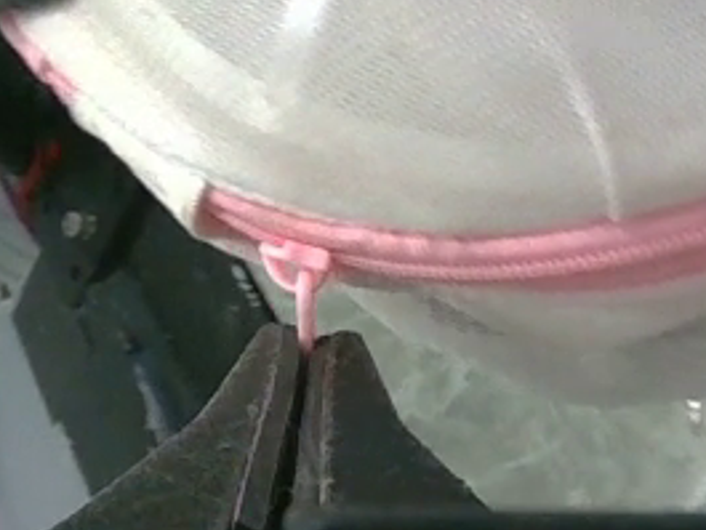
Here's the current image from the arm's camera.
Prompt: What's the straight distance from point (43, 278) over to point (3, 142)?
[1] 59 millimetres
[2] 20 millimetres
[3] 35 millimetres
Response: [1]

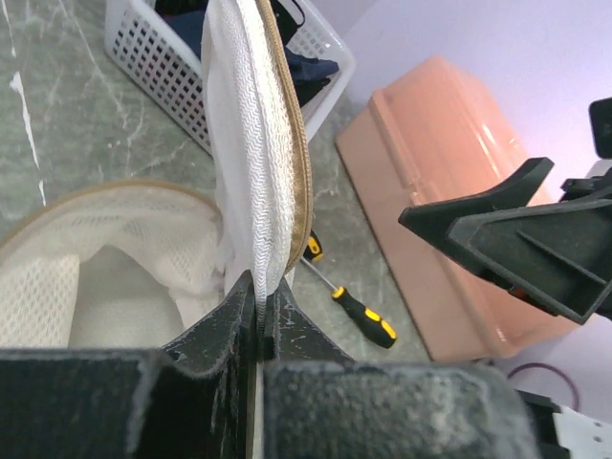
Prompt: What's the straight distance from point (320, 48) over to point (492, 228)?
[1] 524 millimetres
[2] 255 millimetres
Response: [1]

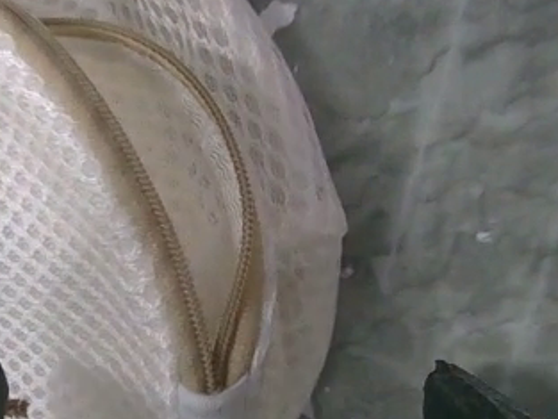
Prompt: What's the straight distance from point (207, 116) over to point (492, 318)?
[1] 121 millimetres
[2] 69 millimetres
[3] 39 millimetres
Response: [2]

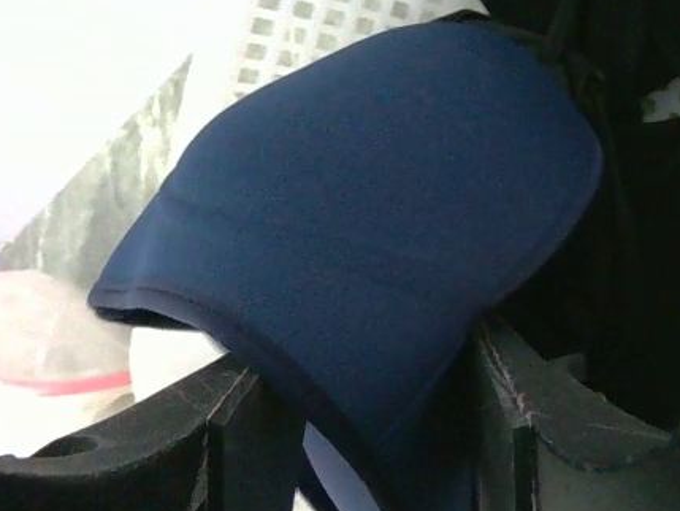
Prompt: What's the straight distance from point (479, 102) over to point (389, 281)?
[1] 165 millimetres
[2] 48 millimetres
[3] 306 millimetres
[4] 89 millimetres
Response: [2]

